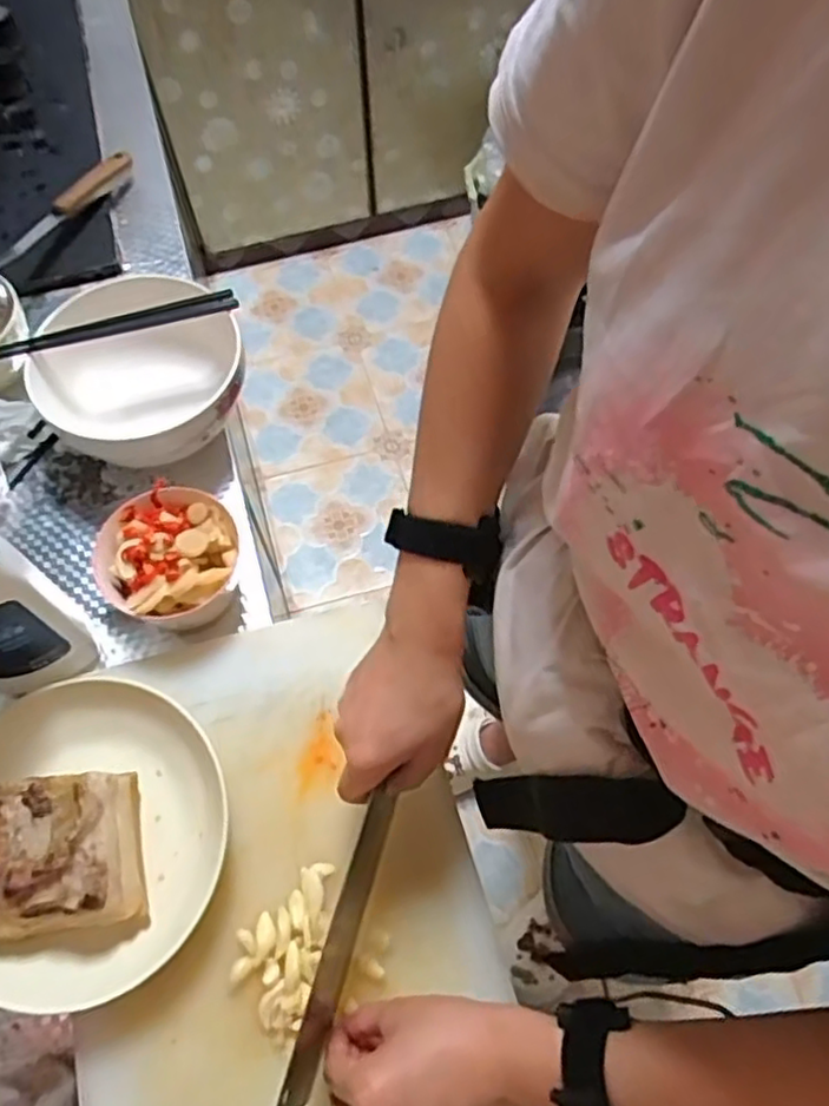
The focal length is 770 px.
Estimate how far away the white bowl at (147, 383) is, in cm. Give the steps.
Edge pixels: (23, 371), (244, 371)
True size: about 19.6 cm
Size in the image = 244 - 23 = 221 px
Depth = focal length * true size / size in the image = 770 * 19.6 / 221 = 68.3 cm
